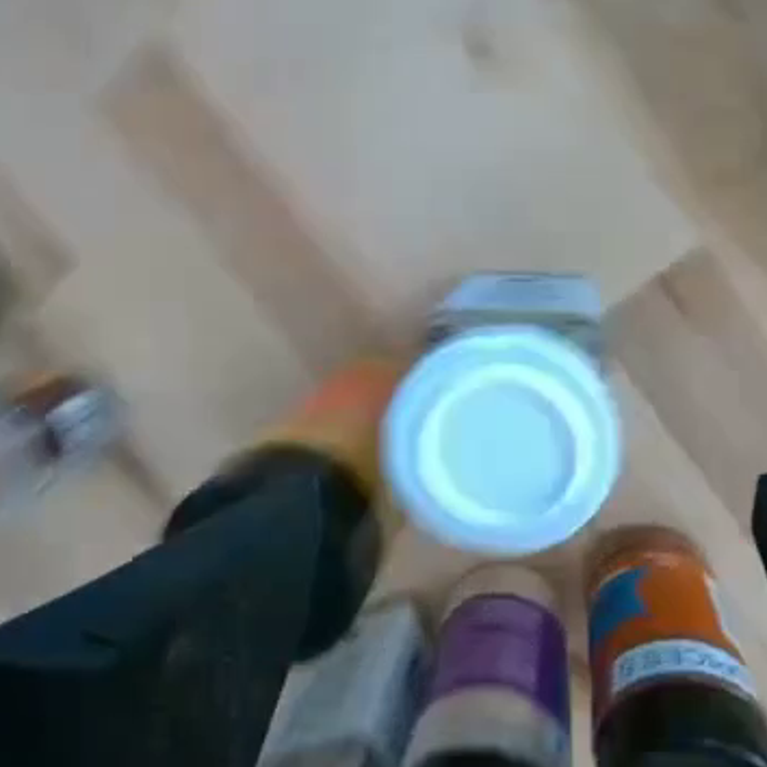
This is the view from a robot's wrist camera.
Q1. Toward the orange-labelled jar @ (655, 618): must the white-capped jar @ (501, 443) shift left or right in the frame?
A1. right

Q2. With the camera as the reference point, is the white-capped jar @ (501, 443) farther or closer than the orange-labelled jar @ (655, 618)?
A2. closer

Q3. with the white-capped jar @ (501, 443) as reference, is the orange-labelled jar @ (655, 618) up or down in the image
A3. down

